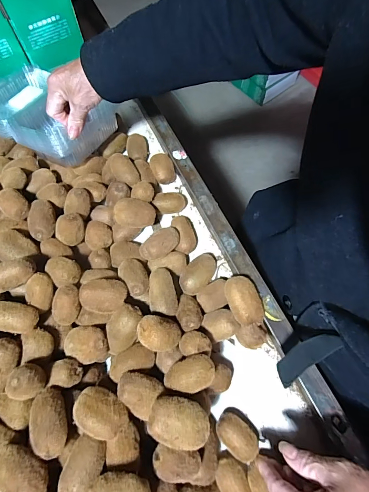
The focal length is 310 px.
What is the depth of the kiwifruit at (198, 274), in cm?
49.8
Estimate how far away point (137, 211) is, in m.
0.496
